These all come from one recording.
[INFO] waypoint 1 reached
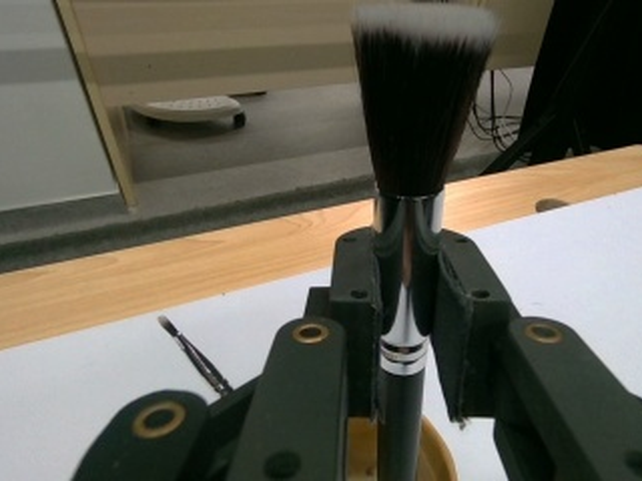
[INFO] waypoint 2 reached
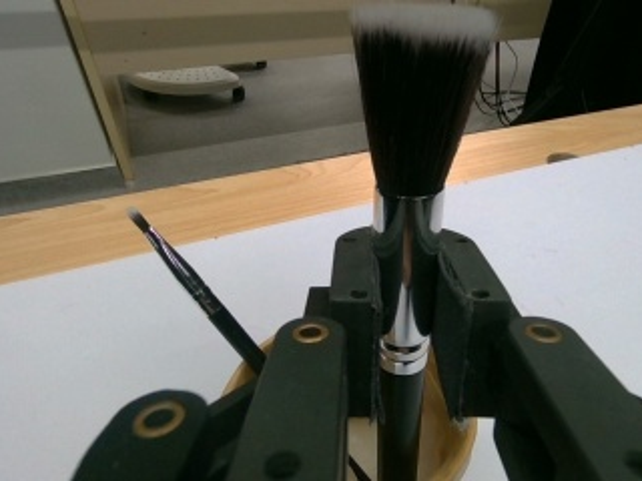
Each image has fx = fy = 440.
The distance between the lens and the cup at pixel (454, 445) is 4 in.
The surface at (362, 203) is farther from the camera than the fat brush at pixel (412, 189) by 11 in.
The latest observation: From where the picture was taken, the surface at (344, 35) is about 52 in away.
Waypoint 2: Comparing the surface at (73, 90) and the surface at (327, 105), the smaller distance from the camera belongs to the surface at (73, 90).
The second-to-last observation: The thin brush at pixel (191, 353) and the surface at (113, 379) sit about 2 in from each other.
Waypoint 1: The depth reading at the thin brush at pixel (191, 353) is 11 in.
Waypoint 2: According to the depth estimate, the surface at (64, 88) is 45 in from the camera.
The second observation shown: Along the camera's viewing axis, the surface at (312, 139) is 62 in out.
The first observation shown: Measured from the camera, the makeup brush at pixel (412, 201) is 3 in away.
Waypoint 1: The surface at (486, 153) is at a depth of 70 in.
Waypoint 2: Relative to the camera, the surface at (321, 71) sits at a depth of 80 in.
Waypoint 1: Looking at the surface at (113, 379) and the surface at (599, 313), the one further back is the surface at (599, 313).
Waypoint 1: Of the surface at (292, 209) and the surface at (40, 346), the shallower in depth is the surface at (40, 346).
